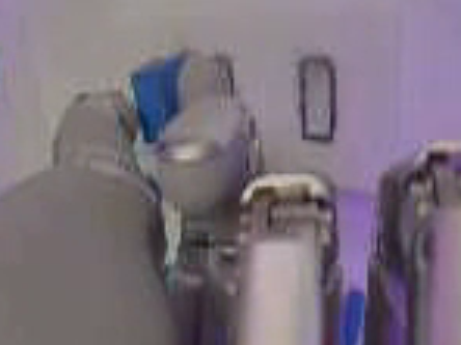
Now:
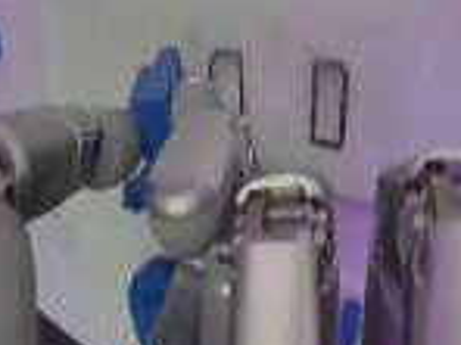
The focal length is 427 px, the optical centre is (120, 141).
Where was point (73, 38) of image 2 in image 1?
[65, 58]
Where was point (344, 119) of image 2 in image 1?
[333, 114]
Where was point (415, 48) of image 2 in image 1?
[398, 37]
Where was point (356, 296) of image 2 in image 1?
[357, 293]
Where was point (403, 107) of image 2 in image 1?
[390, 96]
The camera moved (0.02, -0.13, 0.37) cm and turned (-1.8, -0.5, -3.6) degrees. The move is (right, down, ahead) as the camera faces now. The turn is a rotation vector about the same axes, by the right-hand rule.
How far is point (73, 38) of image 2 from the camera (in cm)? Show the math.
Same point in image 1: (65, 58)
Lens distortion: too large to triangulate
Estimated depth ≈ 20.4 cm
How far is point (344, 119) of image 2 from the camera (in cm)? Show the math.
Same point in image 1: (333, 114)
Lens distortion: too large to triangulate
Estimated depth ≈ 12.5 cm
